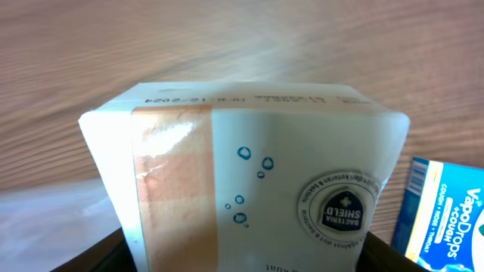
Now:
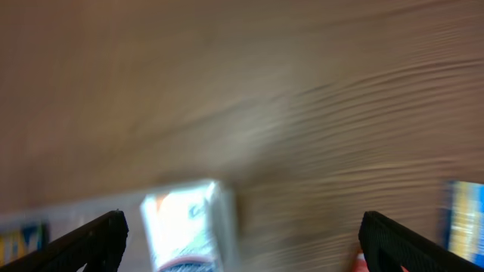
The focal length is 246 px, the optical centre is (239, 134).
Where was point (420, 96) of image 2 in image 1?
[349, 64]
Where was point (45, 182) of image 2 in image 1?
out of view
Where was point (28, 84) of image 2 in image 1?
out of view
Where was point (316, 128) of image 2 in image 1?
hidden
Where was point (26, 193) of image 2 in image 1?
out of view
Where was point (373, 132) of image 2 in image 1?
hidden
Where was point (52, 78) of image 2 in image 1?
out of view
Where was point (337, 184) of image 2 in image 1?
hidden
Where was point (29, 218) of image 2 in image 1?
out of view
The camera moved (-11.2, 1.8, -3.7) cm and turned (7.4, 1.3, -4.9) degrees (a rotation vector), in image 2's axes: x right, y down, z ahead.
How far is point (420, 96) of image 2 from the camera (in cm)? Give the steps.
Match in image 1: (349, 64)
Lens distortion: small
With the camera's turn undone = (349, 64) rotated by (-7.4, -1.3, 4.9) degrees = (344, 107)
Disparity in x = 344 − 420 = -76 px
Pixels from centre = 344 − 239 = 105 px
Depth = (focal length × move right − pixels from centre × move ahead) ÷ disparity = (246 × (-11.2) − 105 × (-3.7)) ÷ (-76) = (-2755.2 − (-388.5)) ÷ (-76) = -2366.7 ÷ (-76) = 31.1 cm
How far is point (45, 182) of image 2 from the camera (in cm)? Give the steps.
Match in image 1: out of view, so can't triangulate
Depth ≈ 33.1 cm
